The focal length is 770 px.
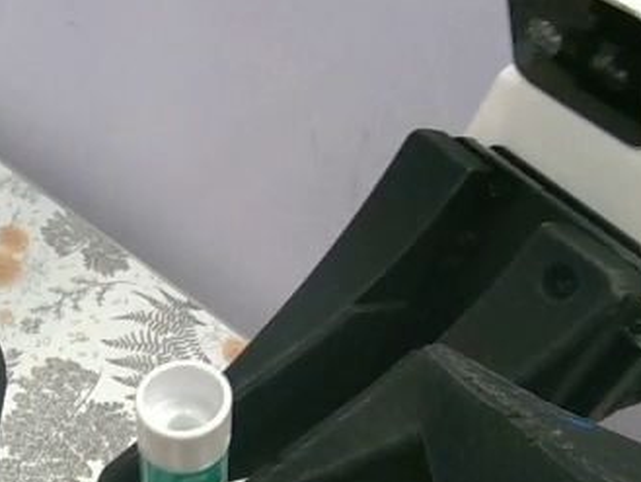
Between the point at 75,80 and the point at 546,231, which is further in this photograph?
the point at 75,80

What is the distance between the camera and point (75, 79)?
0.698m

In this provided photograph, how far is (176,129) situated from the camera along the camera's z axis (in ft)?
2.280

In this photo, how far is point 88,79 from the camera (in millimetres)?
694

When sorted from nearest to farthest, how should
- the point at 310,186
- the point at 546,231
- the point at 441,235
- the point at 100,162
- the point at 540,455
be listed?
the point at 540,455, the point at 546,231, the point at 441,235, the point at 310,186, the point at 100,162

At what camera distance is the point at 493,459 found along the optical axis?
0.112 meters

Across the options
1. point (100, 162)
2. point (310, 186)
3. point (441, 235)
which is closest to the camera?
point (441, 235)

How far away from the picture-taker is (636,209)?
0.185 metres

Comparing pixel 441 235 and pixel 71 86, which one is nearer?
pixel 441 235

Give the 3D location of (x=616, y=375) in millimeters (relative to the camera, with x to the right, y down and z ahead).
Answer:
(67, 31, 184)

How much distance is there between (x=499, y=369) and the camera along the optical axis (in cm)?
16.9

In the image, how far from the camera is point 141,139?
0.709 metres

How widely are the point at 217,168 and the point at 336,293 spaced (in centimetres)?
52.5

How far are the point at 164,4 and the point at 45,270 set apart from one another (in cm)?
25.4

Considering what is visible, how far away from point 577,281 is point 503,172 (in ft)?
0.122

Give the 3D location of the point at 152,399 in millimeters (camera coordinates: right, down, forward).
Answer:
(-34, 32, 151)

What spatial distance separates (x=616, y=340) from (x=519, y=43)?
0.074 m

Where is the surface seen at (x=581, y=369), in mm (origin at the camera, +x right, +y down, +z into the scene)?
(55, 28, 171)

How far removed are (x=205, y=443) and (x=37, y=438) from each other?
455 millimetres

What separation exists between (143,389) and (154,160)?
58.7 centimetres

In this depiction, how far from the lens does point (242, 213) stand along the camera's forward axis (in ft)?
2.350

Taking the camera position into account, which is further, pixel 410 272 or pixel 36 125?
pixel 36 125

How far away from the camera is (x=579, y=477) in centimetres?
8.7
